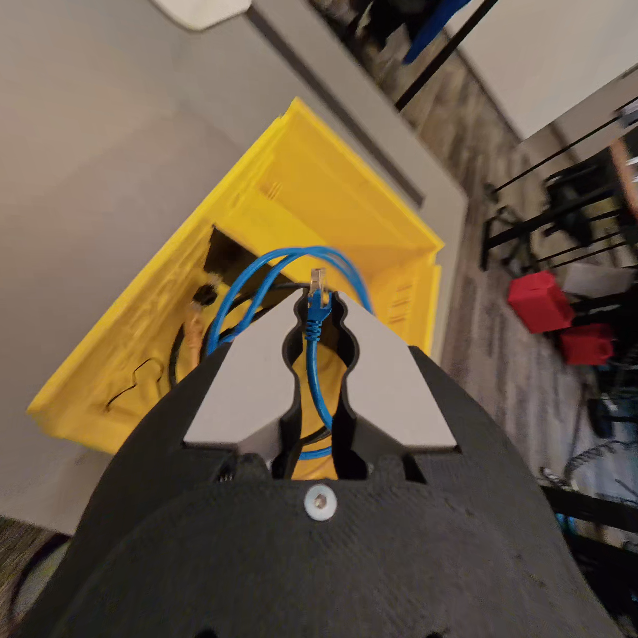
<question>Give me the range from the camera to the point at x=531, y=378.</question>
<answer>about 211.1 cm</answer>
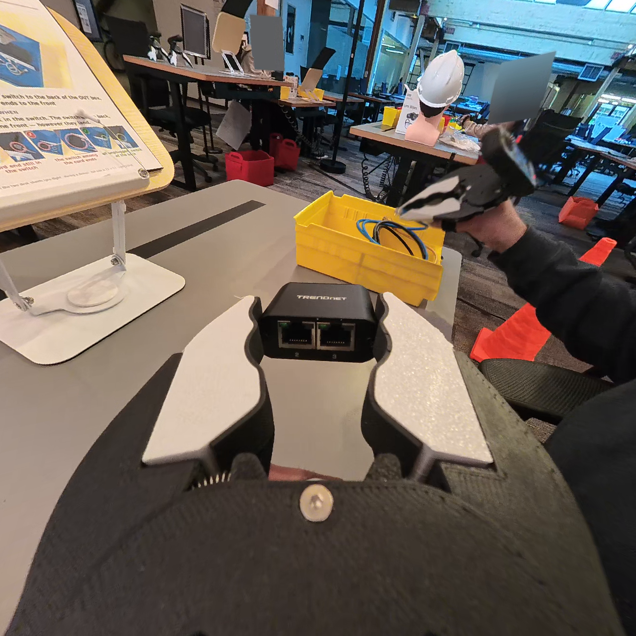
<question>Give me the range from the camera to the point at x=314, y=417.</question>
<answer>about 33.0 cm</answer>
